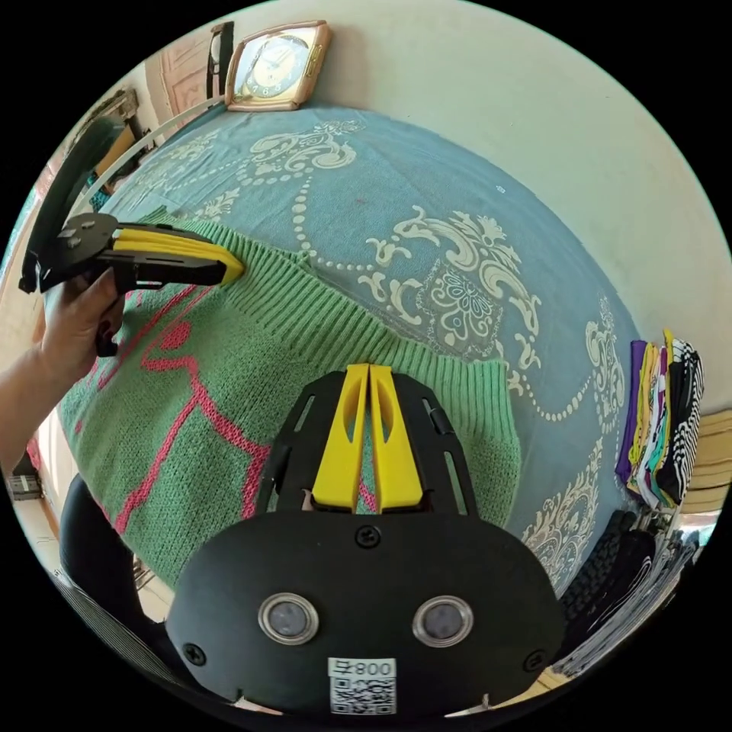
is point (x=316, y=249) more distant from the lens than point (x=546, y=287) no
Say whether point (x=306, y=229) is located less than 10 cm from the camera that shot this. no
Need depth of point (x=445, y=320) from the camera. A rough figure will do. about 21 cm
